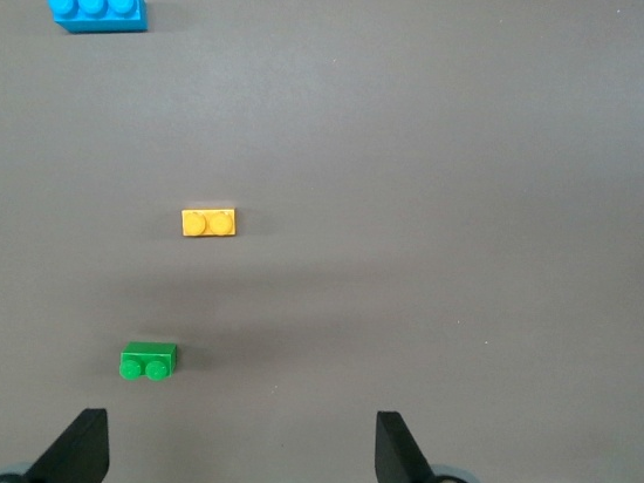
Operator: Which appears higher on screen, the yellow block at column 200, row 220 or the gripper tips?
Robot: the yellow block at column 200, row 220
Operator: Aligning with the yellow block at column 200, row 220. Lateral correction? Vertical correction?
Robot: left: 7.6 centimetres, then up: 6.2 centimetres
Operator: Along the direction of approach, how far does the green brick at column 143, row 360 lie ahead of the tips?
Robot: 39.7 centimetres
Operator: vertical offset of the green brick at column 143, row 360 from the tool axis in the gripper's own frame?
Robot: down: 11.3 centimetres
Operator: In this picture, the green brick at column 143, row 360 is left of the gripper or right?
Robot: left
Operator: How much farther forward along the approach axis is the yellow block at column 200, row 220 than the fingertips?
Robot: 38.0 centimetres
